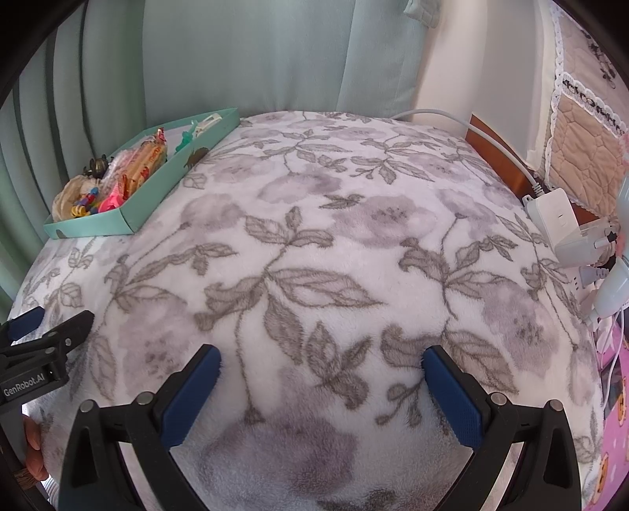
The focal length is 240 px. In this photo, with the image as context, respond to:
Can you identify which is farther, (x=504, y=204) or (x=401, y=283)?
(x=504, y=204)

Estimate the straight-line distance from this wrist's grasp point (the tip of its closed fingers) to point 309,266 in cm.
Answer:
4.5

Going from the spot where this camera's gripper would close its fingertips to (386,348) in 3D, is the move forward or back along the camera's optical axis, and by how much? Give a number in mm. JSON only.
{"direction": "back", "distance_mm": 20}

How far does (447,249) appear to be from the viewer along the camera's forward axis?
5.90 inches

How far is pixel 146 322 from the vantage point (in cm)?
11.7

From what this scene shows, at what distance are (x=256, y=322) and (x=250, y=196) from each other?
117 mm

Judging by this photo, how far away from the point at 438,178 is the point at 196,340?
25.2 cm

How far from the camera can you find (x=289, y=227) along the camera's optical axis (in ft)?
0.536

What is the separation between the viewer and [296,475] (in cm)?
7.3

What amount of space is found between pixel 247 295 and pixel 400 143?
27.2 centimetres

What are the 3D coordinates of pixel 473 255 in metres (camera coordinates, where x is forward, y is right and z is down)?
(0.146, 0.110, -0.016)

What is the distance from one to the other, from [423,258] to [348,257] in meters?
0.049

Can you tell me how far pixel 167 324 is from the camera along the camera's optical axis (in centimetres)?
11.6

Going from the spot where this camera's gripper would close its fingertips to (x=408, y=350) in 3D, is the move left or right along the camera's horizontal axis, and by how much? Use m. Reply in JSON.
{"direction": "right", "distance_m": 0.042}

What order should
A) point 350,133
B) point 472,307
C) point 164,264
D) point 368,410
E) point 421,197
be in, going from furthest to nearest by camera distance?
point 350,133 > point 421,197 > point 164,264 > point 472,307 > point 368,410

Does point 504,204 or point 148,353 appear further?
point 504,204

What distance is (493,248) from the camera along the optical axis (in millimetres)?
152

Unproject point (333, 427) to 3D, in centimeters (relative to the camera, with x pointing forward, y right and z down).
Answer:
(8.7, 0.6, 6.3)

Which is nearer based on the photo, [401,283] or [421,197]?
[401,283]

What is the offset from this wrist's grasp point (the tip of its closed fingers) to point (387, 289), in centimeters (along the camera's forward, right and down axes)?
(0.1, 3.7, -3.0)

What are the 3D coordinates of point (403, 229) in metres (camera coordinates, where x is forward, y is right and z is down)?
(0.162, 0.060, -0.034)

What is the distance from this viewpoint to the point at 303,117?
0.334 m

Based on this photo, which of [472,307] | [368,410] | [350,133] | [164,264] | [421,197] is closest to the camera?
[368,410]

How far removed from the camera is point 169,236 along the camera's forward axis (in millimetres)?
163

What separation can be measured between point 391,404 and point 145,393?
10.0 centimetres

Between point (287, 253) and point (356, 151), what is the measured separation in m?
0.173

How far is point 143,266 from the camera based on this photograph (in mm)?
144
